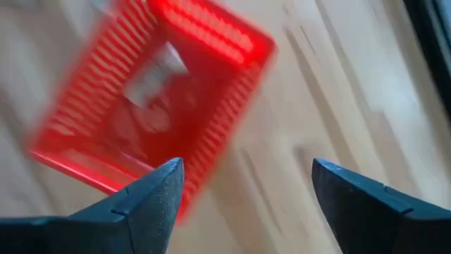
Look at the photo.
How far must I push the gripper forward so the fingertips line up with the basket @ (152,106)? Roughly is fine. Spell it out.
Ten centimetres
The gripper must shift which way to line up with the basket @ (152,106), left or right?
Left
